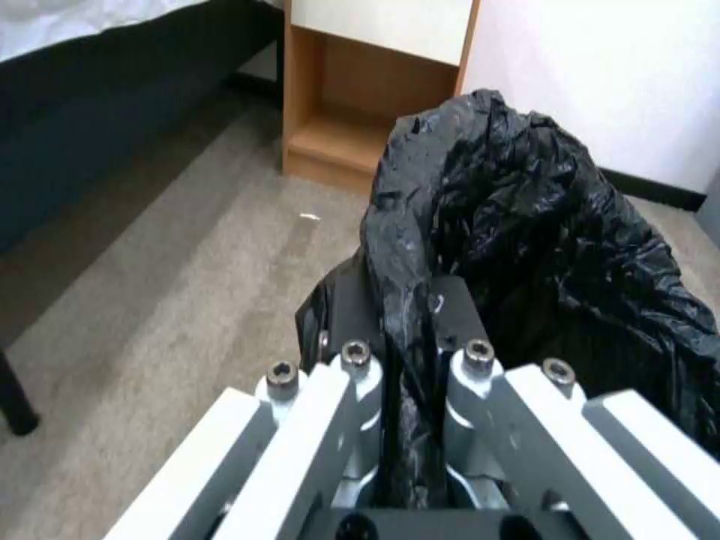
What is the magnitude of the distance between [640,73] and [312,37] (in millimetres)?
913

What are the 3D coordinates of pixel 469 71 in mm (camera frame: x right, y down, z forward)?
(335, -449, 1104)

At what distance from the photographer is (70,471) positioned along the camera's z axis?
17.15 inches

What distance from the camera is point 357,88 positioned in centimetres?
110.7

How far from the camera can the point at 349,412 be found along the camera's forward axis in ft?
0.269

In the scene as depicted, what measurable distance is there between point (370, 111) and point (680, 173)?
956 millimetres

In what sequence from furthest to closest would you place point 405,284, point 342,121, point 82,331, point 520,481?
point 342,121, point 82,331, point 405,284, point 520,481

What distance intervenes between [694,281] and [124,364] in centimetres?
125.4

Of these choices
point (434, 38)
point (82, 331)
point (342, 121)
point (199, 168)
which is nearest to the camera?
point (82, 331)

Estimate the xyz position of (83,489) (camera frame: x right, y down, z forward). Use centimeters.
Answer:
(-32.2, 19.3, 42.6)

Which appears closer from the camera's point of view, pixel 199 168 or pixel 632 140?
pixel 199 168

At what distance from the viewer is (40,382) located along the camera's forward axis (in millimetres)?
501

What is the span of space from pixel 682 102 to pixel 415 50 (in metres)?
0.844

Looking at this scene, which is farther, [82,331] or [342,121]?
[342,121]

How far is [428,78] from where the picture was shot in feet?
3.450

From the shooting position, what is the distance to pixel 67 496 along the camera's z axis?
41.9cm

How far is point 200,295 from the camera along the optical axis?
2.122 feet

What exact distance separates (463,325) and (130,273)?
70.5 cm

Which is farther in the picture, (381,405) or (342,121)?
(342,121)

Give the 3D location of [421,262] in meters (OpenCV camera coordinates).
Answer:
(0.018, -0.002, 0.108)

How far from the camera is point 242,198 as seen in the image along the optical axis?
85.3 centimetres

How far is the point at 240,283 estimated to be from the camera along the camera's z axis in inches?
26.72

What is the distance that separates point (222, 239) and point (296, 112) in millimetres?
322
